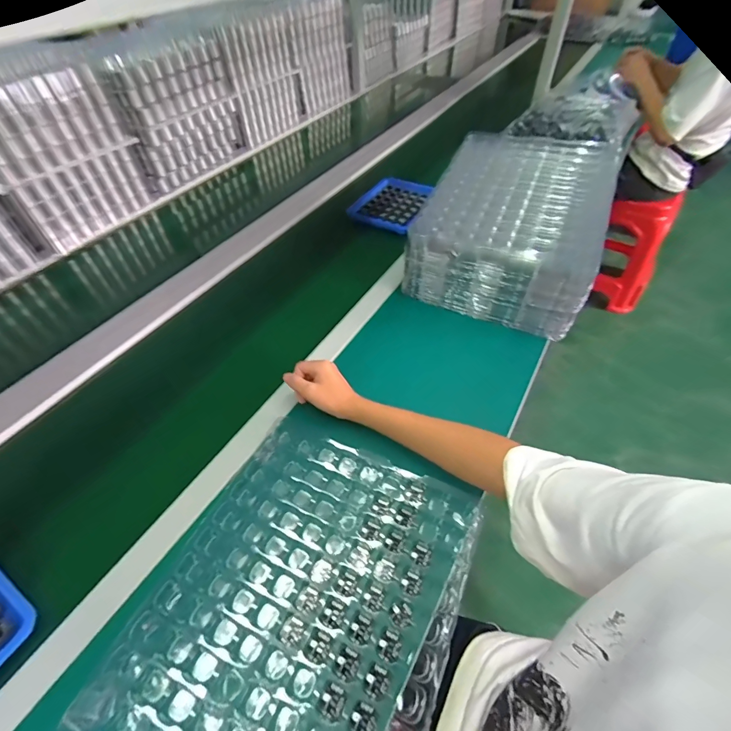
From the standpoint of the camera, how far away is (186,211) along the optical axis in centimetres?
111.5

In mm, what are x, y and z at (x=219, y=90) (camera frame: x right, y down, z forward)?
(-396, -748, 1038)

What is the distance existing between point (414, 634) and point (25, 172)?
3.487 feet

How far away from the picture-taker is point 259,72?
113.4 cm

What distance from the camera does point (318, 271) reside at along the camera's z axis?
0.78 metres

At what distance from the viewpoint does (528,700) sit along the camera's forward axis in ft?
1.06

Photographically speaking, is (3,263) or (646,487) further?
(3,263)

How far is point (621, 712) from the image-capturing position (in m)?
0.20

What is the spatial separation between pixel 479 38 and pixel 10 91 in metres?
2.07

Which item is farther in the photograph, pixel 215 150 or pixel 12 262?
pixel 215 150

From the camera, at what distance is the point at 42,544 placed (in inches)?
23.97

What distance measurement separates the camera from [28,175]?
77.7cm

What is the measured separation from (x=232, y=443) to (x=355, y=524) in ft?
0.71

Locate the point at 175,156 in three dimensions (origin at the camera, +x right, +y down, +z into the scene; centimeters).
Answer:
(-50.9, -56.1, 102.4)

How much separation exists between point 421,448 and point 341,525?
0.14m

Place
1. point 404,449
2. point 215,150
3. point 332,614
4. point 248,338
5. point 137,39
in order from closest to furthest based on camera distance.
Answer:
point 332,614 < point 404,449 < point 248,338 < point 137,39 < point 215,150

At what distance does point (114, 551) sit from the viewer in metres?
0.67

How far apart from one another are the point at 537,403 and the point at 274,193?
1.34 metres

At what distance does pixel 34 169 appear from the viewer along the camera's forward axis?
78.0 centimetres

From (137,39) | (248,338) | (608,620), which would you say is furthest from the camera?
(137,39)

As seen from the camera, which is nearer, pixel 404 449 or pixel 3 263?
pixel 404 449

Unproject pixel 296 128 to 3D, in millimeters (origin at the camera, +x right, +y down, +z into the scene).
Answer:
(-243, -833, 1343)

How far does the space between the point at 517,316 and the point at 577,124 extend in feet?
2.40
